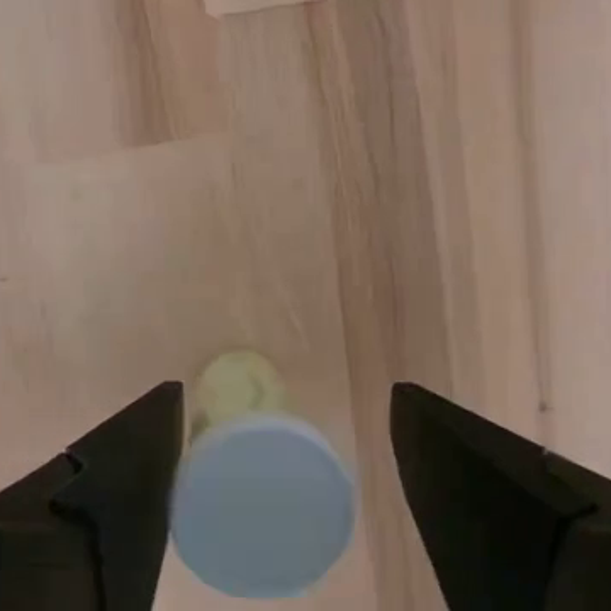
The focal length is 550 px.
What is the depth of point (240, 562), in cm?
7.6
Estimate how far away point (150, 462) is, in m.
0.078
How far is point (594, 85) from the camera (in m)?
0.132
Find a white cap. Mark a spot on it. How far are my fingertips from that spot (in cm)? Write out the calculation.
Where the fingertips would meet: pixel (298, 400), depth: about 10.9 cm
White cap: pixel (263, 511), depth: about 7.6 cm
Ahead = object depth - fingertip depth = 7.6 - 10.9 = -3.3 cm
Right of the fingertips: about -0.8 cm
Down from the fingertips: about 1.0 cm
Total distance = sqrt(ahead^2 + right^2 + down^2) = sqrt((-3.3)^2 + (-0.8)^2 + 1.0^2) = 3.5 cm
